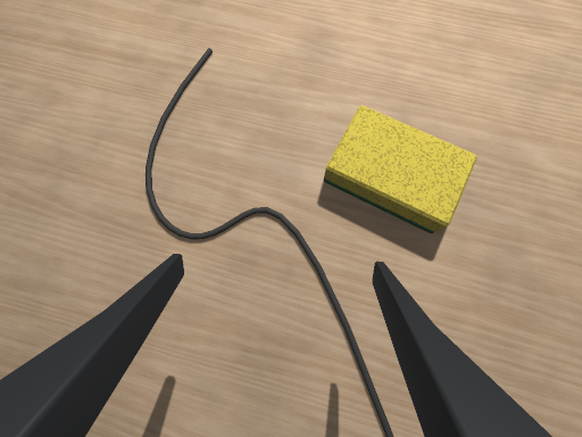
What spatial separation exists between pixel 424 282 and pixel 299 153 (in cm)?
14.1

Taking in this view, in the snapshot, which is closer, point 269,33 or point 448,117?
point 448,117

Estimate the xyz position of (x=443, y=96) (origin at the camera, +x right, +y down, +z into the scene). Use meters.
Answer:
(0.135, -0.108, 0.258)

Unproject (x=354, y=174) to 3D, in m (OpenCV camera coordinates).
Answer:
(0.046, -0.032, 0.211)

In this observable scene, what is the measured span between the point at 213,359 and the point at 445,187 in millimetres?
205

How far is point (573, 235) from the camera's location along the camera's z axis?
223 mm

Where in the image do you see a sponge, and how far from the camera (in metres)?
(400, 170), 0.211 metres

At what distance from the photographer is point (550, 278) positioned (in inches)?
8.46

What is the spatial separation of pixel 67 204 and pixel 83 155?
4.4 cm

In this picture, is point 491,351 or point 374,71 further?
point 374,71

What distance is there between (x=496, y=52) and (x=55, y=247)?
1.366 ft

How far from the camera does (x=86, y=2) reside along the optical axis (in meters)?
0.295

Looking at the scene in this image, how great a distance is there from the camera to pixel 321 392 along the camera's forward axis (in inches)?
7.82

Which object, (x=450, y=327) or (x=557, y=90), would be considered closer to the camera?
(x=450, y=327)

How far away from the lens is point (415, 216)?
21.1 cm

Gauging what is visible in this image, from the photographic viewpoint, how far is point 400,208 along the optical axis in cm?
21.2

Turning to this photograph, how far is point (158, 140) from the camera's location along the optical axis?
0.250m

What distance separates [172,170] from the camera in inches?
9.62
